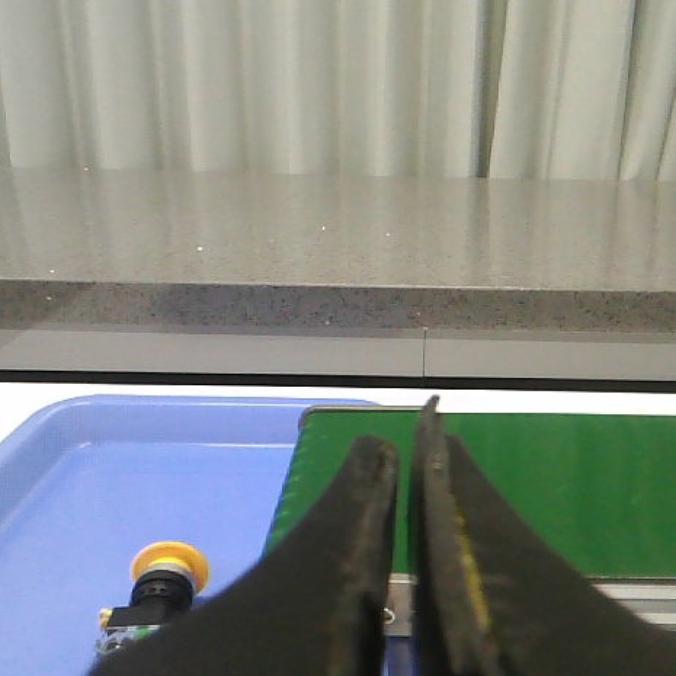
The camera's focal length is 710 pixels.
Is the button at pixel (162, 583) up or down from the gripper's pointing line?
down

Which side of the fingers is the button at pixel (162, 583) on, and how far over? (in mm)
left: 117

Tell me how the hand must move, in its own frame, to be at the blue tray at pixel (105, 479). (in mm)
left: 200; down: 199; forward: 323

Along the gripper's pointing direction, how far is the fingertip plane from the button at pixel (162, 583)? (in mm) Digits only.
189

